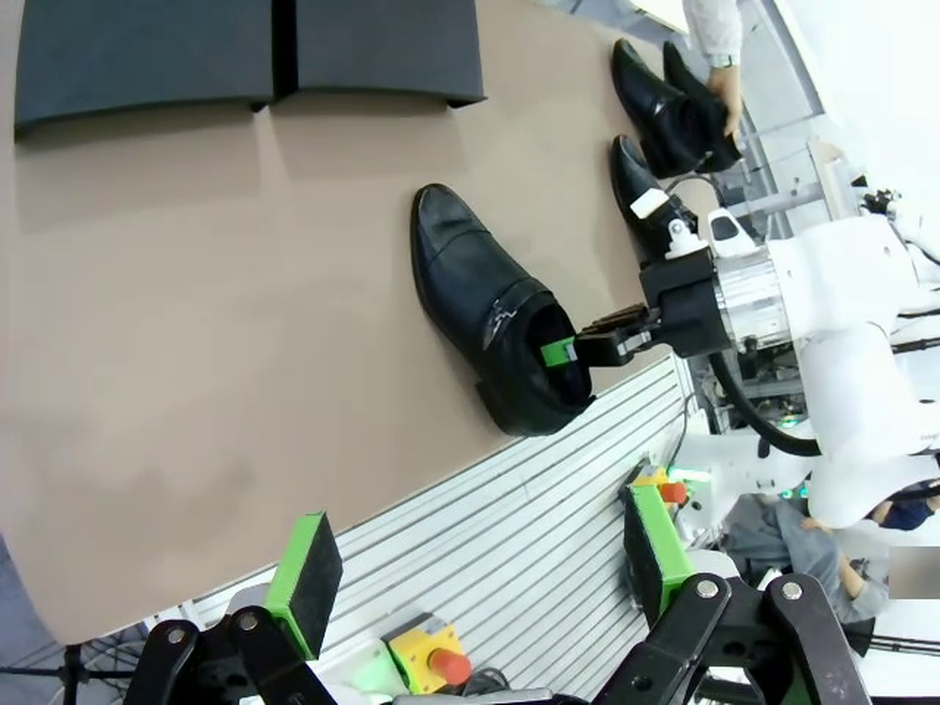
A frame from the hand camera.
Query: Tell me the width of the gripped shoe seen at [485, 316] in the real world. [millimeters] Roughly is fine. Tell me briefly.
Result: About 103 mm across.
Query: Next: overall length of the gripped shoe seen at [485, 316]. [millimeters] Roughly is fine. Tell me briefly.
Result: Roughly 268 mm at its longest.
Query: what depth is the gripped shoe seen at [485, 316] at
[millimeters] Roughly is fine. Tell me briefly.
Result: Looks like 488 mm.
